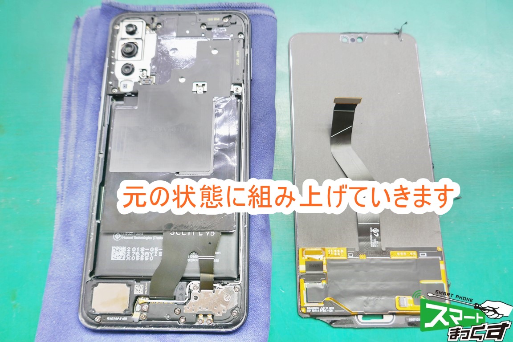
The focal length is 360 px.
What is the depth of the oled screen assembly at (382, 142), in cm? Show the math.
Endpoints: (363, 32), (373, 327)
Physical size ≈ 14.7 cm
Apparent size = √((373 − 363)² + (327 − 32)²) = 295 px
Depth = focal length × physical size ÷ apparent size = 360 × 14.7 ÷ 295 = 17.9 cm
